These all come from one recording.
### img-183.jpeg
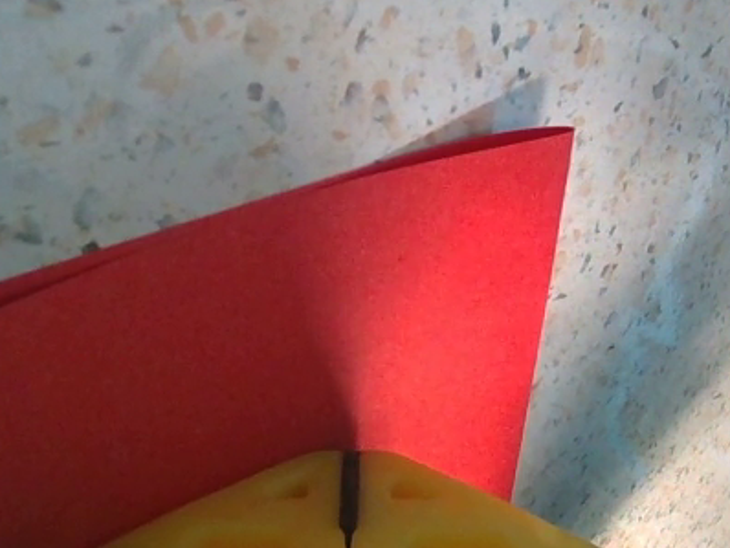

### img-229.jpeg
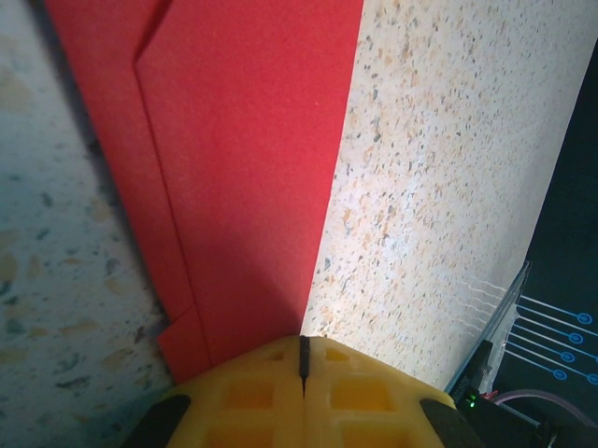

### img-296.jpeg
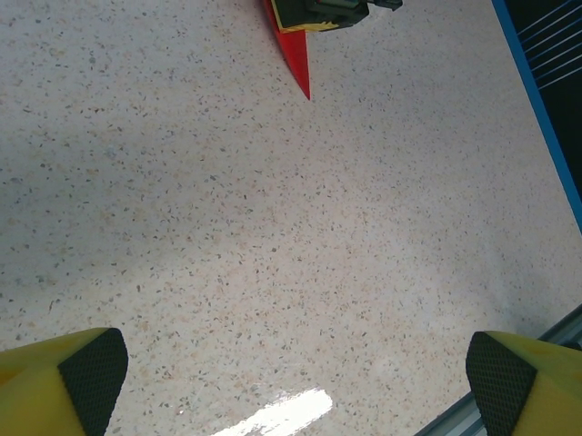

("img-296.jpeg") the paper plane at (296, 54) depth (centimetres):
33.4
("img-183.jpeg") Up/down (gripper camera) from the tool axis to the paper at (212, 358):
up
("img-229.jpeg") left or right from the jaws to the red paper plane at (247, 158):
left
